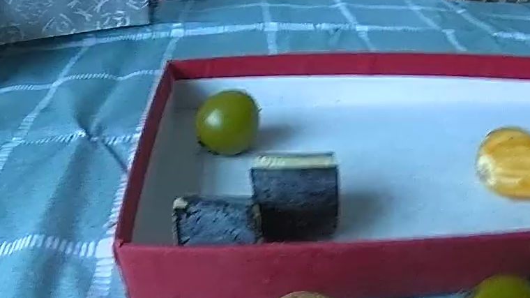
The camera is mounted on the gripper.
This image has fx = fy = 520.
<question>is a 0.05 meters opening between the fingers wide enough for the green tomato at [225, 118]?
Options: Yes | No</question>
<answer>Yes</answer>
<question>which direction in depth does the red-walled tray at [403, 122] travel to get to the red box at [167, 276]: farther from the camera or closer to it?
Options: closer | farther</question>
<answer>closer</answer>
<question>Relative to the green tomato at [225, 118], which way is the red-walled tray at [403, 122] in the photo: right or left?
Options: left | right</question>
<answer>right</answer>
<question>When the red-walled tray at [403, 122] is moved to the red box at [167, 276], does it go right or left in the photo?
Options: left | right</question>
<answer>left</answer>
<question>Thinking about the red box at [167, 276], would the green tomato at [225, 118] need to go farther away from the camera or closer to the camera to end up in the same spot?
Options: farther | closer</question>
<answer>closer</answer>
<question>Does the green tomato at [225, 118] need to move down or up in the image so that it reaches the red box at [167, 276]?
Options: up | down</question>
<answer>down</answer>
